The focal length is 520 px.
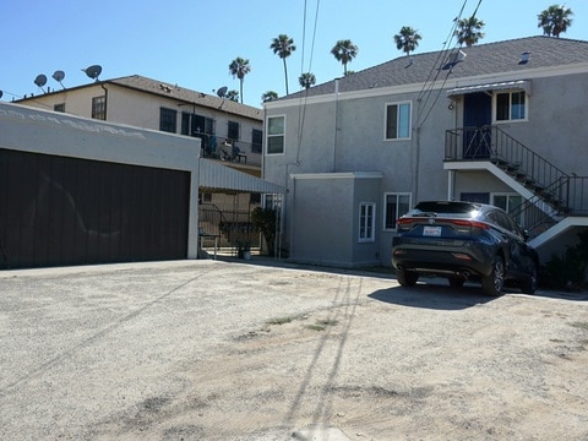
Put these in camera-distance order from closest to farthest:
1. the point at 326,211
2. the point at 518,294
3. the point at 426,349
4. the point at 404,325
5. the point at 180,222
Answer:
the point at 426,349 < the point at 404,325 < the point at 518,294 < the point at 180,222 < the point at 326,211

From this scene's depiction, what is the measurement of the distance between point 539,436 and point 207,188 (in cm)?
1509

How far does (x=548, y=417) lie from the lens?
158 inches

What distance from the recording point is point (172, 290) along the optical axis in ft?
31.2

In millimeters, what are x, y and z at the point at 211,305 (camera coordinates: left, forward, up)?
(1282, 8218, -1325)

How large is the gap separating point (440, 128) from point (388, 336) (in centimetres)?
1319

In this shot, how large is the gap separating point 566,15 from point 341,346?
41.3m

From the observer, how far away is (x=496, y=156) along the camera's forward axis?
1657cm

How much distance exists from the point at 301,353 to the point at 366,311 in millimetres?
2590

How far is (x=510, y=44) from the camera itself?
19.6 metres

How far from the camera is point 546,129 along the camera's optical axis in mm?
15963

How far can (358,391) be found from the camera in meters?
4.50

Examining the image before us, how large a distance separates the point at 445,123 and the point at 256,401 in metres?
15.6

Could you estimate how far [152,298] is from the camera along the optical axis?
28.5ft

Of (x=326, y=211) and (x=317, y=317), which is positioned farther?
(x=326, y=211)

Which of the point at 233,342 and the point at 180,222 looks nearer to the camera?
the point at 233,342

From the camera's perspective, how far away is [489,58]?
18779 millimetres

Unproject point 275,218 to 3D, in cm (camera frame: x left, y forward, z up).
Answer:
(75, 2097, 7)

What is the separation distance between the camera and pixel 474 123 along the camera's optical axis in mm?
17399

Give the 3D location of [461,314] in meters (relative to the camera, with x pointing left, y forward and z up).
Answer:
(-2.59, 8.01, -1.45)

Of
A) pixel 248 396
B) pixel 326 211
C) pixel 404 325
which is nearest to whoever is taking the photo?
pixel 248 396

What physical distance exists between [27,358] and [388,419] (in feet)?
11.6

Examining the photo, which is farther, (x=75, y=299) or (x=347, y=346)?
(x=75, y=299)
